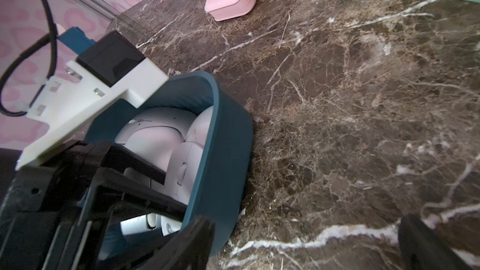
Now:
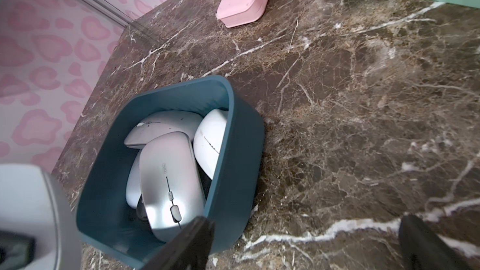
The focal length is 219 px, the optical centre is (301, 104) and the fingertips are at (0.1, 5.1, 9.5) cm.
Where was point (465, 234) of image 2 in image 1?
[463, 242]
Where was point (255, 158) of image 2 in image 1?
[243, 158]
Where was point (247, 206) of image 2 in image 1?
[234, 210]
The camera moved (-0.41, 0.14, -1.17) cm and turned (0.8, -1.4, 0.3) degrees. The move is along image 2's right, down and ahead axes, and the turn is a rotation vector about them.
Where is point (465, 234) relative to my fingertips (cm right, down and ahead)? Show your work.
Match in image 1: (463, 242)
Lens distortion: small
With the camera's turn undone = (463, 242) rotated by (-0.8, 1.4, -0.3) degrees = (474, 248)
Shift in y = 248 - 234 = 14 px
Pixels from centre = 248 - 104 = 144 px
Depth = (focal length · move down - pixels from centre · move ahead) / shift = (219 · 0.14 - 144 · (-1.17)) / 14 = (30.66 - (-168.48)) / 14 = 199.14 / 14 = 14.2 cm
Right of the camera ≈ 10.7 cm
Down from the camera ≈ 7.9 cm
Offset = (right, down, depth) - fingertips = (10.7, 7.9, 14.2) - (0.1, 5.1, 9.5) = (10.6, 2.8, 4.7) cm
Would the fingertips close on that exact spot? no
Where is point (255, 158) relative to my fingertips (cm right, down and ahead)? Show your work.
Match in image 1: (243, 158)
Lens distortion: small
With the camera's turn undone = (243, 158) rotated by (-0.8, 1.4, -0.3) degrees = (249, 161)
Shift in x = 249 - 255 = -6 px, too small to triangulate
Depth ≈ 22.1 cm
Right of the camera ≈ -4.7 cm
Down from the camera ≈ 5.0 cm
Offset = (right, down, depth) - fingertips = (-4.7, 5.0, 22.1) - (0.1, 5.1, 9.5) = (-4.8, -0.1, 12.6) cm
Would the fingertips close on that exact spot? no
